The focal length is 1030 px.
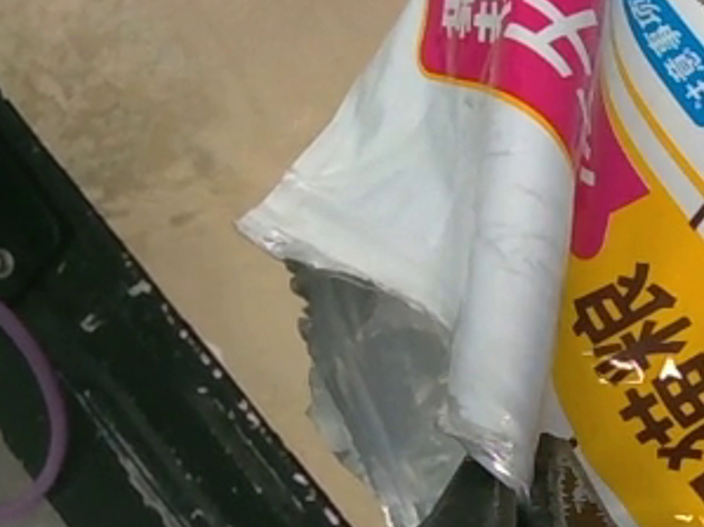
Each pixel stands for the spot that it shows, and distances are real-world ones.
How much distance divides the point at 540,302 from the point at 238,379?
0.331 meters

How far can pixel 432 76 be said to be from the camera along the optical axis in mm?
175

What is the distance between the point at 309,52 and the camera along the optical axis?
1.412 ft

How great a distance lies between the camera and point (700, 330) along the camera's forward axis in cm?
15.6

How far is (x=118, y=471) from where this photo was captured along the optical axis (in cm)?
47.5

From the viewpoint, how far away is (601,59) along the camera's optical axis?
16.1 centimetres

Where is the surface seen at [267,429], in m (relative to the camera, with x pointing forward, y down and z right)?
(0.447, 0.071, -0.034)

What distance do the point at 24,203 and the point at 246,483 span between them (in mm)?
159

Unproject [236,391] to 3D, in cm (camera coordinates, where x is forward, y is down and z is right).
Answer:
(45.2, 5.6, -4.7)

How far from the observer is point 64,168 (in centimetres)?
48.9

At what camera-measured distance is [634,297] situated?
0.158 metres

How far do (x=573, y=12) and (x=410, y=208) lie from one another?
4.0 cm

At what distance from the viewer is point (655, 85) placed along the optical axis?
16.7 centimetres

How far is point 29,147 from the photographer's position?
494 millimetres

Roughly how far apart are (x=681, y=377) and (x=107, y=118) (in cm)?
36.8

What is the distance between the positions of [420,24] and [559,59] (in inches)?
1.47

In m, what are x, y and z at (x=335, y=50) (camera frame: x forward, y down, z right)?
(0.425, -0.085, -0.004)

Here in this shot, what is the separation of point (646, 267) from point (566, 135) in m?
0.029
